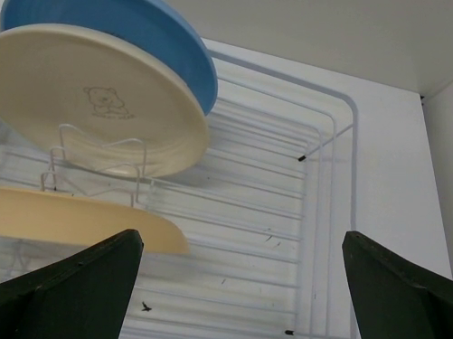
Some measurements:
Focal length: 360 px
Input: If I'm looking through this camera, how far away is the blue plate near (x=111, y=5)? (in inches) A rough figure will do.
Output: 11
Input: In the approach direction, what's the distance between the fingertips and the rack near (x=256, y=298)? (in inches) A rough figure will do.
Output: 4
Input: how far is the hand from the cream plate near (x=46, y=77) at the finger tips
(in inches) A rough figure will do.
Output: 10
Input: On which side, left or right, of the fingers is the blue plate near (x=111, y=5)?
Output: left
